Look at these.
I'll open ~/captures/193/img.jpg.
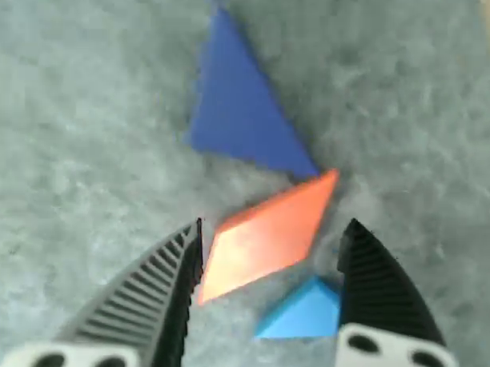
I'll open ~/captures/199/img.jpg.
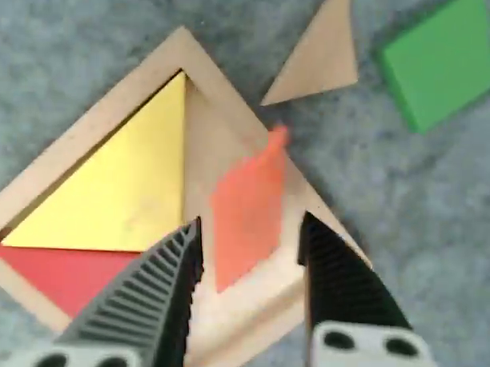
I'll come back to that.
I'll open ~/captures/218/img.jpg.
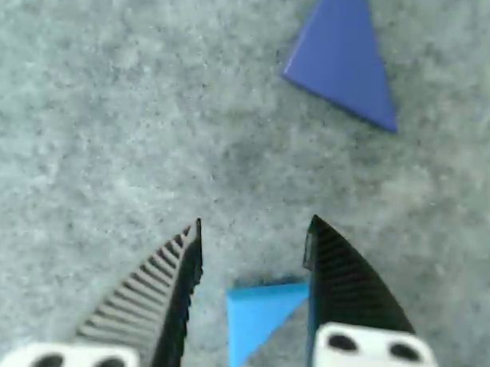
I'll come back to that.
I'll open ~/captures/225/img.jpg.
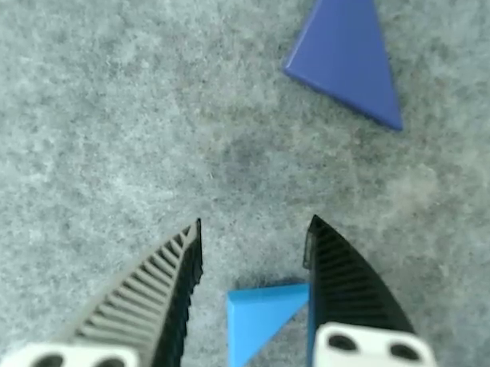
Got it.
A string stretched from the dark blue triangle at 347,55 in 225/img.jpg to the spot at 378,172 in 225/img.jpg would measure 47 mm.
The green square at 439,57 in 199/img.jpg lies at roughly 125 mm from the camera.
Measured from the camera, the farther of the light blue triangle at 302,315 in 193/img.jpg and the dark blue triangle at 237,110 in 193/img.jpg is the light blue triangle.
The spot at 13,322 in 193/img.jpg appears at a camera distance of 157 mm.
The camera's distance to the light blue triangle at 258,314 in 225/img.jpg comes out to 141 mm.
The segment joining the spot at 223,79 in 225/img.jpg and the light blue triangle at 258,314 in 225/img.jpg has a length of 91 mm.
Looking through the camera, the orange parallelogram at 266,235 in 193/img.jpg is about 132 mm away.
